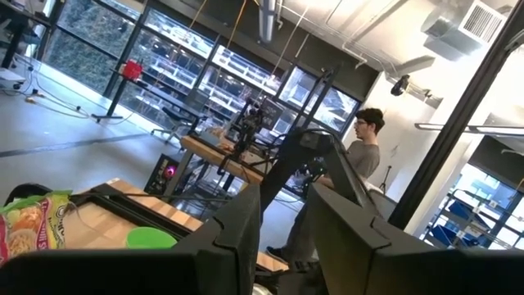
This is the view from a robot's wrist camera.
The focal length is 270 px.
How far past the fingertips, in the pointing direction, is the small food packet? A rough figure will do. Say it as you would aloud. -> Nine inches
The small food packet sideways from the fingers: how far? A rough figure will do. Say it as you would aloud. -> Left: thirteen inches
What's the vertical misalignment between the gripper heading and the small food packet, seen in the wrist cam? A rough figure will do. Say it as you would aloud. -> Down: six inches
